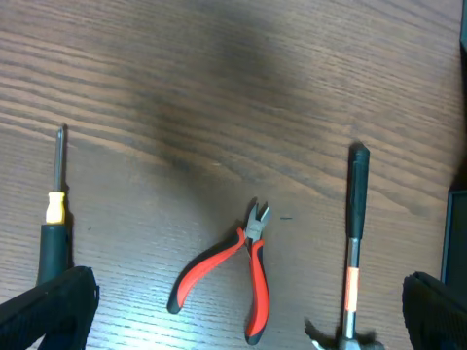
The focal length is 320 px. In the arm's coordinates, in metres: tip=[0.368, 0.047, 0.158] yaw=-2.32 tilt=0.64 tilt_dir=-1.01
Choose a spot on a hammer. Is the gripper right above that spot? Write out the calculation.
Hammer: pixel (354, 242)
Where the gripper would land: (210, 247)
Error right in the picture ≈ 0.123 m
Error up in the picture ≈ 0.003 m
Picture right, in the arm's axes = (cos(yaw), sin(yaw)) = (cos(-2.32), sin(-2.32)) = (-0.681, -0.732)
Picture up, in the arm's axes = (-sin(yaw), cos(yaw)) = (0.732, -0.681)
Move = error right × picture right + error up × picture up = 0.123 × (-0.681, -0.732) + 0.003 × (0.732, -0.681) = (-0.082, -0.092) m
New position = tip + move = (0.368, 0.047) + (-0.082, -0.092) = (0.286, -0.045) m
Distance to move = √((-0.082)² + (-0.092)²) = 0.123 m
Lined up (within 0.02 m)? 0.123 ≥ 0.02, so no
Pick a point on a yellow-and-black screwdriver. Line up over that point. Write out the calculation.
Yellow-and-black screwdriver: pixel (53, 219)
Where the gripper would land: (210, 247)
Error right in the picture ≈ -0.115 m
Error up in the picture ≈ 0.020 m
Picture right, in the arm's axes = (cos(yaw), sin(yaw)) = (cos(-2.32), sin(-2.32)) = (-0.681, -0.732)
Picture up, in the arm's axes = (-sin(yaw), cos(yaw)) = (0.732, -0.681)
Move = error right × picture right + error up × picture up = -0.115 × (-0.681, -0.732) + 0.020 × (0.732, -0.681) = (0.093, 0.071) m
New position = tip + move = (0.368, 0.047) + (0.093, 0.071) = (0.461, 0.118) m
Distance to move = √(0.093² + 0.071²) = 0.117 m
Lined up already (within 0.02 m)? 0.117 ≥ 0.02, so no
